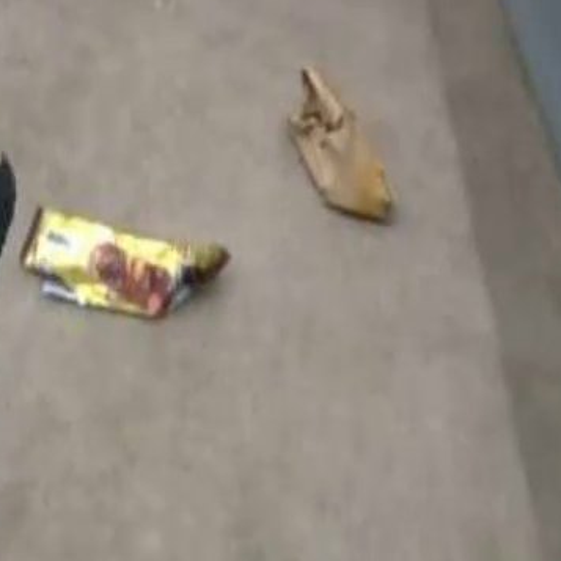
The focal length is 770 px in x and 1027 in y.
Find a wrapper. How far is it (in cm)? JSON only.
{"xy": [123, 266], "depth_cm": 74.5}
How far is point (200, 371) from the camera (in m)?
0.676
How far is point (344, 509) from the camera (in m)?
0.585
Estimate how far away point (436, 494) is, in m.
0.599
